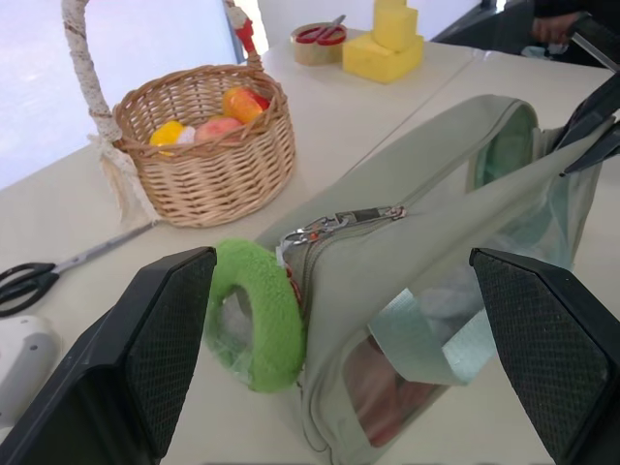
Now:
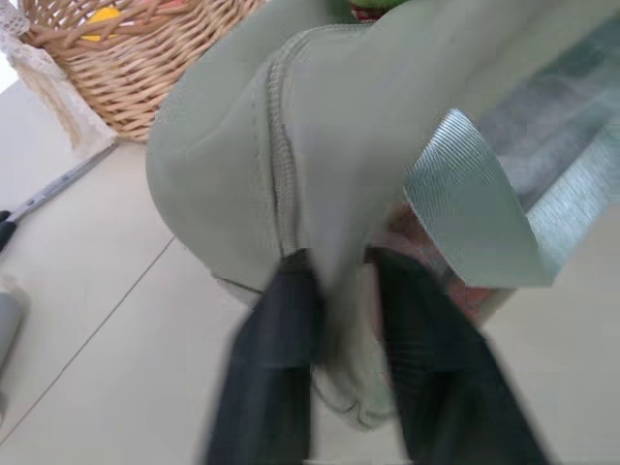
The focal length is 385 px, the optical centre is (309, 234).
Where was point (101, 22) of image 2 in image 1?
[177, 145]
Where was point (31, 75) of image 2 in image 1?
[110, 167]
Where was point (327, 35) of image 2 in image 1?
[342, 235]
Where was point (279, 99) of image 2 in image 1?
[313, 267]
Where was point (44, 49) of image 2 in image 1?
[128, 154]
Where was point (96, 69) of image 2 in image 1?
[162, 173]
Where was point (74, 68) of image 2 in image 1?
[145, 169]
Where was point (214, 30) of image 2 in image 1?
[255, 159]
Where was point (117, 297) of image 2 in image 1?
hidden
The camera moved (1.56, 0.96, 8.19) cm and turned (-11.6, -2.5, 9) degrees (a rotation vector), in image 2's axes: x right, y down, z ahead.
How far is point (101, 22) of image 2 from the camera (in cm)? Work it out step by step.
Same point in image 1: (177, 145)
Lens distortion: small
Without the rotation = (177, 145) rotated by (11.6, 2.5, -9) degrees = (169, 82)
Parallax in x = 169 - 101 = 68 px
Pixels from centre = 169 - 309 = -140 px
Depth = (focal length * move right - pixels from centre * move ahead) / parallax = (385 * 1.56 - (-140) * 8.19) / 68 = (600.6 - (-1146.6)) / 68 = 1747.2 / 68 = 25.7 cm
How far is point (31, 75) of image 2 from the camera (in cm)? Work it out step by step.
Same point in image 1: (110, 167)
Lens distortion: small
Without the rotation = (110, 167) rotated by (11.6, 2.5, -9) degrees = (107, 118)
Parallax in x = 107 - 31 = 76 px
Pixels from centre = 107 - 309 = -202 px
Depth = (focal length * move right - pixels from centre * move ahead) / parallax = (385 * 1.56 - (-202) * 8.19) / 76 = (600.6 - (-1654.38)) / 76 = 2254.98 / 76 = 29.7 cm
